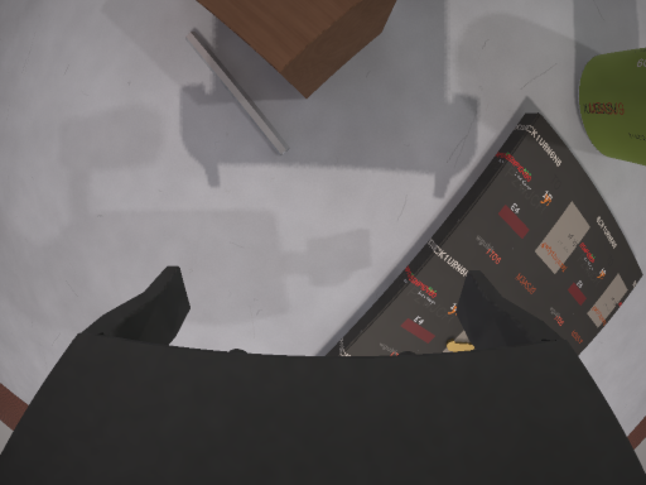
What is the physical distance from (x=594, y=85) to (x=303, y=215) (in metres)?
0.179

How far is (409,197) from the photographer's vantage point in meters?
0.158

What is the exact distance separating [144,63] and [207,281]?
133 millimetres

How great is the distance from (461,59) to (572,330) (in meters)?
0.189

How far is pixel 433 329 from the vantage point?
0.553ft

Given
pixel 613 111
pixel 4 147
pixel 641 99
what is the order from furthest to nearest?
1. pixel 4 147
2. pixel 613 111
3. pixel 641 99

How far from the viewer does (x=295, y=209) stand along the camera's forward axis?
0.535ft

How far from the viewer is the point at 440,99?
14.0 centimetres

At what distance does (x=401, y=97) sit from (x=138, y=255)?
0.179 m

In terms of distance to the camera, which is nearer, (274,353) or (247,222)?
(247,222)

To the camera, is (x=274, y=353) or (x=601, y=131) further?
(x=274, y=353)

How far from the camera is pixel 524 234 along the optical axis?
14.7cm

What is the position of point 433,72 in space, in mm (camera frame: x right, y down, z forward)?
(55, -84, 135)

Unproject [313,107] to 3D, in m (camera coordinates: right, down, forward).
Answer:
(-0.005, -0.065, 0.145)

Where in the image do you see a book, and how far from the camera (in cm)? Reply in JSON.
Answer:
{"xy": [517, 246], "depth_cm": 14.9}

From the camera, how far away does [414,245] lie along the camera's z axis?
16.7cm

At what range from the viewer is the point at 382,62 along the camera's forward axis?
0.135 m

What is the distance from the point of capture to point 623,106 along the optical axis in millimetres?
93
